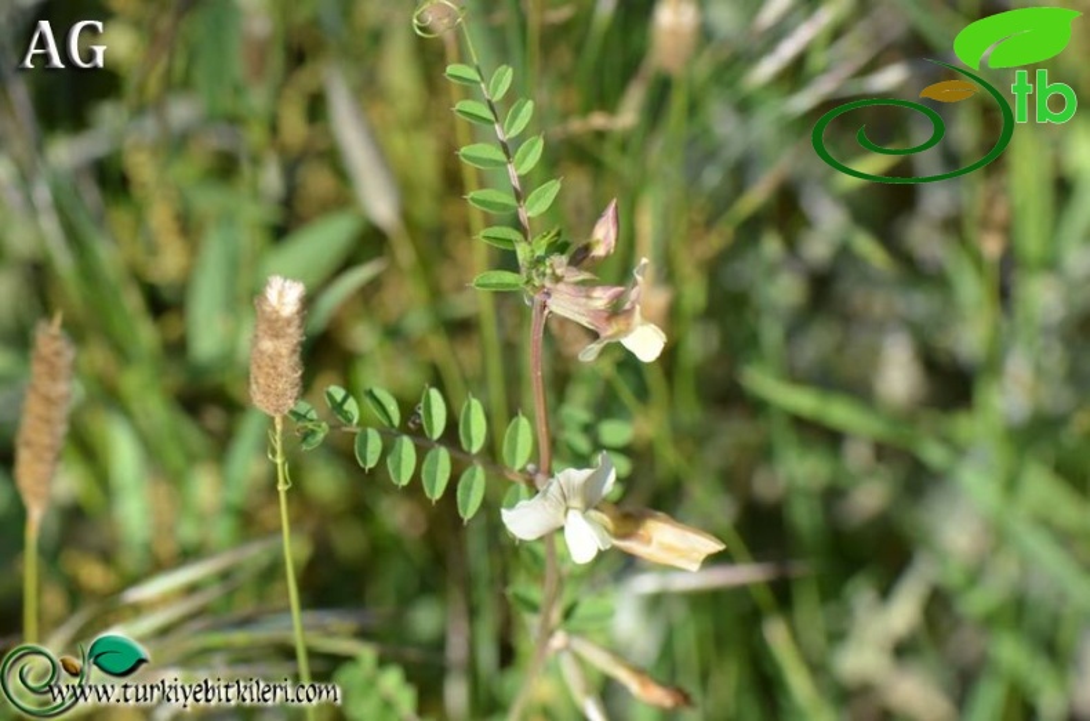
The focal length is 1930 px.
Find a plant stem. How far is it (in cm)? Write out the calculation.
Position in the image: (549, 542)
Edge pixels: (516, 720), (541, 301)
Span in the image = sqrt((541 - 516)^2 + (720 - 301)^2) = 420 px
Physical span ≈ 5.8 cm
Distance from the camera = focal length * physical span / span in the image = 1930 * 5.8 / 420 = 26.7 cm
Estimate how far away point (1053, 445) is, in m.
0.379
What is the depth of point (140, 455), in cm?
35.4
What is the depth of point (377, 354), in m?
0.365
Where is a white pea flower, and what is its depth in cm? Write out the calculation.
Position in the image: (606, 522)
Edge pixels: (504, 508), (719, 550)
Span in the image = sqrt((719 - 504)^2 + (550 - 508)^2) = 219 px
Physical span ≈ 2.9 cm
Distance from the camera = focal length * physical span / span in the image = 1930 * 2.9 / 219 = 25.6 cm
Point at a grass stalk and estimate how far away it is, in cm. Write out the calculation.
Position in the image: (287, 557)
Edge pixels: (276, 416), (309, 720)
Span in the image = sqrt((309 - 276)^2 + (720 - 416)^2) = 306 px
Physical span ≈ 4.1 cm
Distance from the camera = focal length * physical span / span in the image = 1930 * 4.1 / 306 = 25.9 cm
